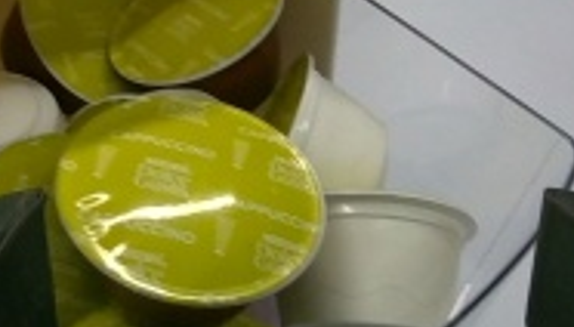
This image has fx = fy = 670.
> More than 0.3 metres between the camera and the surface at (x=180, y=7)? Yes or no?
no
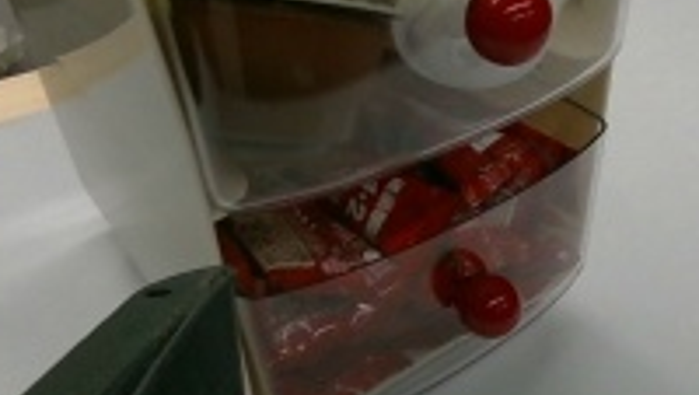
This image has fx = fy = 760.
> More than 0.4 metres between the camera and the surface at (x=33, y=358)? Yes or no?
no
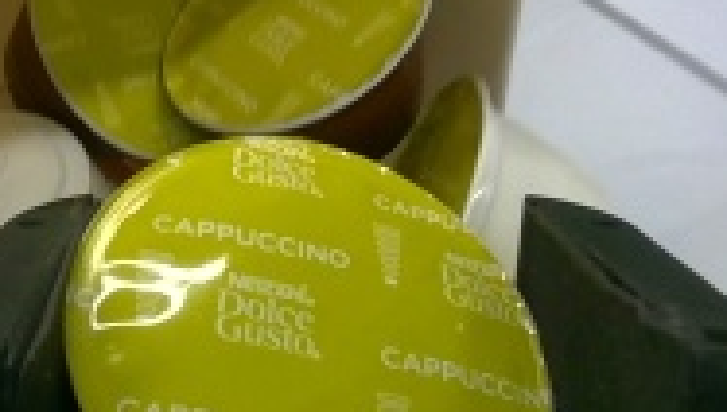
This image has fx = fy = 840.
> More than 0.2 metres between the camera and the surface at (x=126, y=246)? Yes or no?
no
